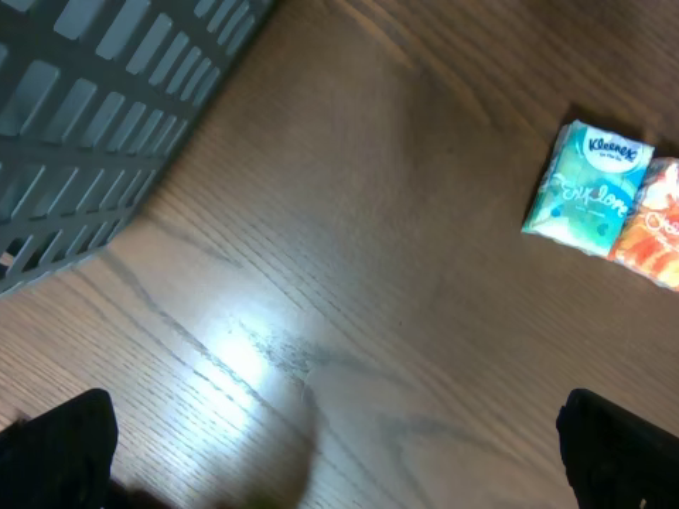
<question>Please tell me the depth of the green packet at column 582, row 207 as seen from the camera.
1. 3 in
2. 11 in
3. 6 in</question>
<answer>2</answer>
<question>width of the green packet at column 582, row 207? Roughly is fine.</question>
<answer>2 in</answer>
